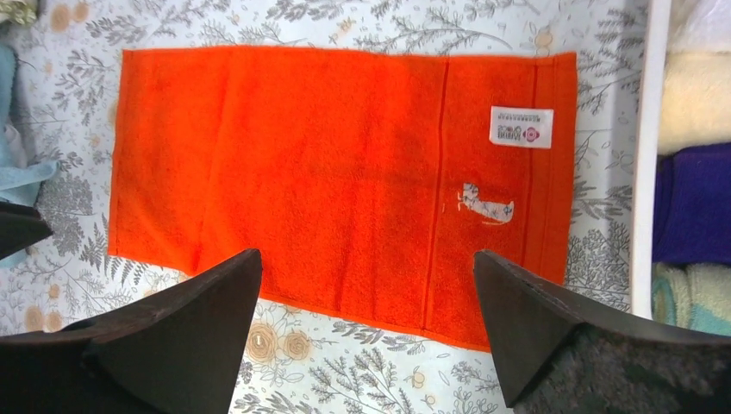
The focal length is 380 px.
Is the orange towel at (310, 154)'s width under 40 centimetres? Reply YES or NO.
YES
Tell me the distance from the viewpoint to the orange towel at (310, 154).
36.0 centimetres
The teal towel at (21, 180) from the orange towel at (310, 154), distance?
38.9 centimetres
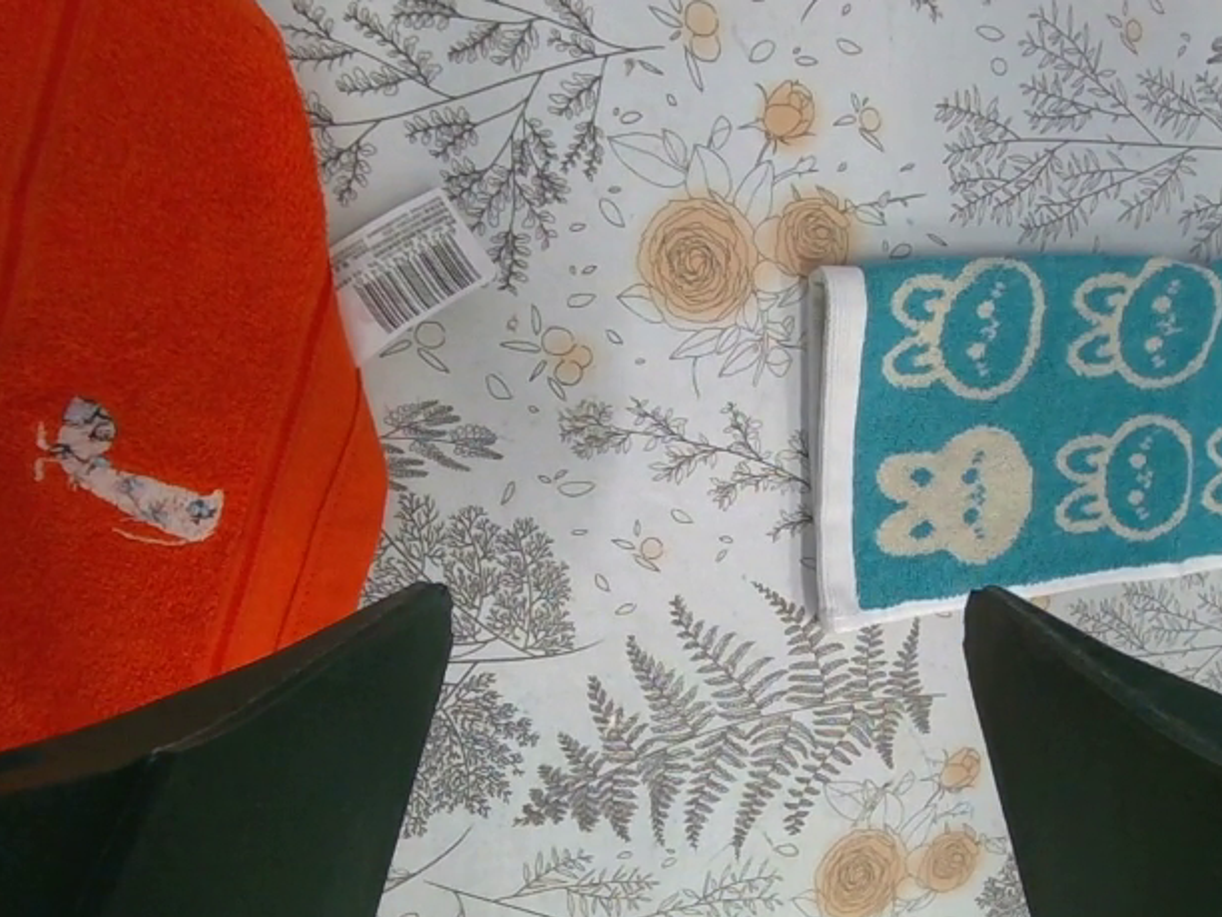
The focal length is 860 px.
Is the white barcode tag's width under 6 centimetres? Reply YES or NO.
YES
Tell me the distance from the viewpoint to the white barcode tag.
23.7 centimetres
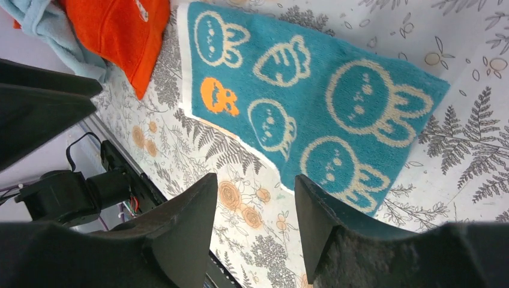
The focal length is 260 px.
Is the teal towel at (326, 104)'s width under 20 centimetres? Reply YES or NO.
YES
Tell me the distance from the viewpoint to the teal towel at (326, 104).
19.5 centimetres
